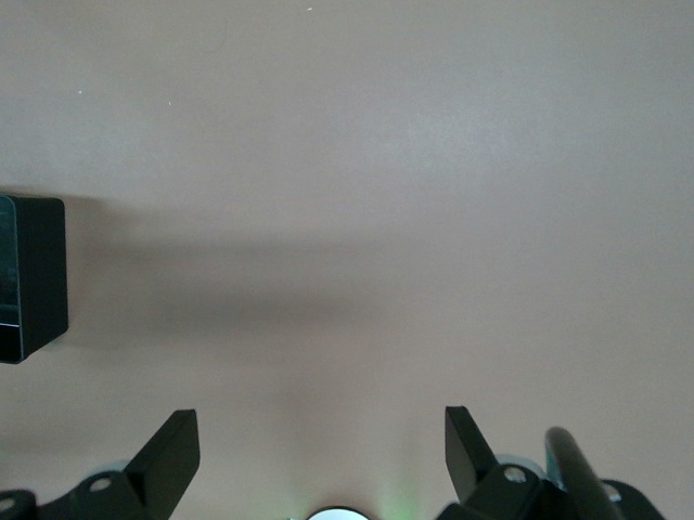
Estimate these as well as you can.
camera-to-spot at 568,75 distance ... 55.6 centimetres
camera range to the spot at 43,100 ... 61.8 centimetres
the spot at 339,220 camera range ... 61.8 centimetres
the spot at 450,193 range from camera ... 59.8 centimetres
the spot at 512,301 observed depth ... 62.0 centimetres
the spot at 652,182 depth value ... 57.3 centimetres
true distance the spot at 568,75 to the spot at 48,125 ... 75.1 centimetres
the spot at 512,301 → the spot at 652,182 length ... 24.9 centimetres
